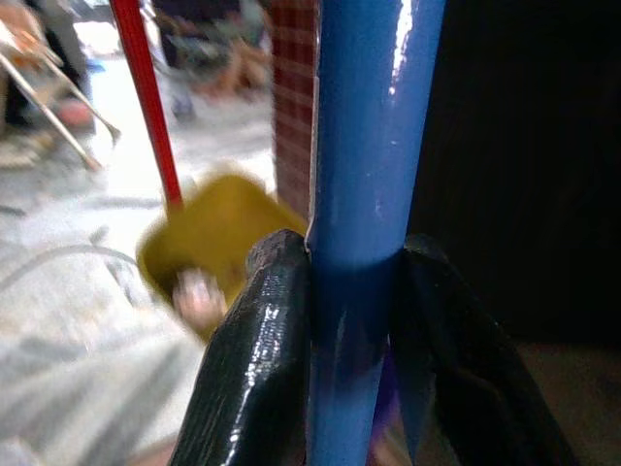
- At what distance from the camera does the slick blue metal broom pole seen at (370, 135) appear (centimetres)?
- I'd estimate 7.0 centimetres.
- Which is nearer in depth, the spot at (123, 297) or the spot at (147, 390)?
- The spot at (147, 390) is the nearer one.
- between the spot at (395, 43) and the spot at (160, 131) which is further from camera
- Farther: the spot at (160, 131)
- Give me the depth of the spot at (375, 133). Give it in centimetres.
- 7.0 centimetres, roughly.
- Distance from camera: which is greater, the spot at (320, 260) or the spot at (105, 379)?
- The more distant is the spot at (105, 379).
